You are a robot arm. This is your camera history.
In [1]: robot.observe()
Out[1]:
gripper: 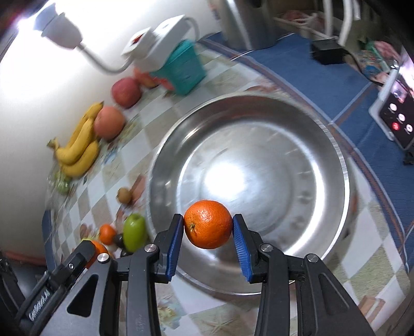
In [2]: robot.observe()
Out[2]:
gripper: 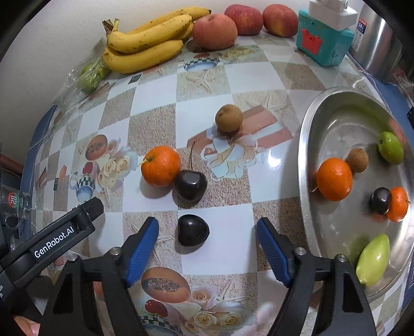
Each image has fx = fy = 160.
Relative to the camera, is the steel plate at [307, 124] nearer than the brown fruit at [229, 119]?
yes
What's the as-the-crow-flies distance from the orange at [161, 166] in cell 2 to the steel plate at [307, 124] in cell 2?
They're about 12.5 cm apart.
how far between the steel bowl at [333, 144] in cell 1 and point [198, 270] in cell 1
Approximately 19.9 cm.
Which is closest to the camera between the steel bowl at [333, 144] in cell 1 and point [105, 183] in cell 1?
The steel bowl at [333, 144] in cell 1.
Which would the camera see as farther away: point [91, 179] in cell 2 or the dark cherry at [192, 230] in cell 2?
Point [91, 179] in cell 2 is the farther one.
